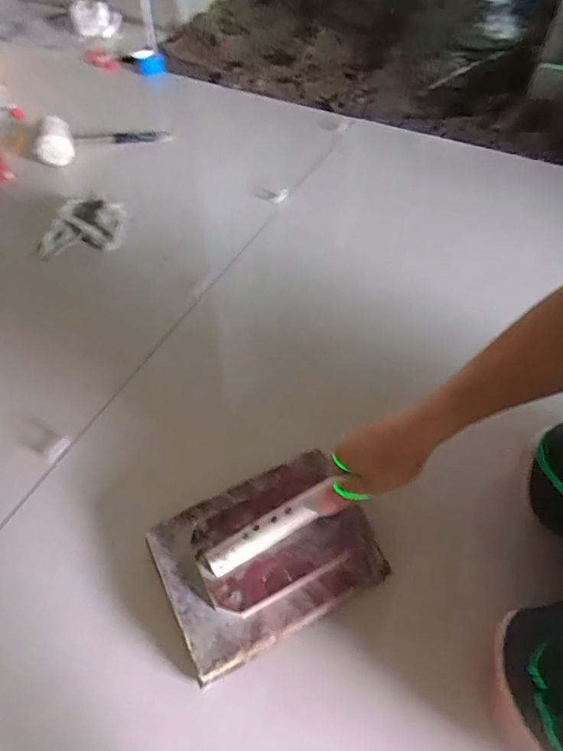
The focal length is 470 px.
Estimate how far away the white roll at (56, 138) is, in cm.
100.9
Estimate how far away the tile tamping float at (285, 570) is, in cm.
48.5
